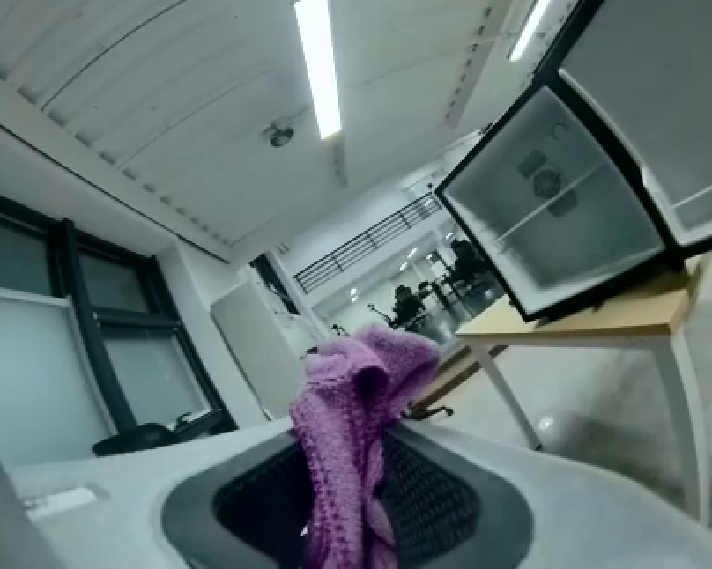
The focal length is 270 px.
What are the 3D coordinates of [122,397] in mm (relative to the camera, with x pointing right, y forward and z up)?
(-1175, 1026, -566)

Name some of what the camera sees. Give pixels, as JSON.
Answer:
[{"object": "fridge", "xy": [649, 131]}, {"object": "cloth", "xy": [353, 502]}]

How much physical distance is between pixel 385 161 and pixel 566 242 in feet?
10.815

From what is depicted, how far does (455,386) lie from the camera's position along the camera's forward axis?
2.513 meters

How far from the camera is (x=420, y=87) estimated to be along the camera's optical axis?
2.578 m

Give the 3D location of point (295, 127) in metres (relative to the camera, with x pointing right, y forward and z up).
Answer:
(-0.556, 2.214, 1.441)

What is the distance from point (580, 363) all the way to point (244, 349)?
239.2cm

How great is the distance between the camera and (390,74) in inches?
86.72

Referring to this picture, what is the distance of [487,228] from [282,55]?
1875 mm

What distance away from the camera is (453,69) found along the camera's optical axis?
2.528 m

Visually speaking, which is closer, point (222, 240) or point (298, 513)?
point (298, 513)

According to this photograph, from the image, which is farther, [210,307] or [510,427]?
[210,307]

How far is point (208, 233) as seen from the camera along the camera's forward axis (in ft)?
9.144

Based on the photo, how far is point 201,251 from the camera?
2606mm

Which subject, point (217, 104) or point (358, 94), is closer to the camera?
point (217, 104)

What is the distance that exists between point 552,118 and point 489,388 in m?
2.064

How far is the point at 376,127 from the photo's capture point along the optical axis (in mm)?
2866

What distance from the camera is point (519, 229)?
74.7cm
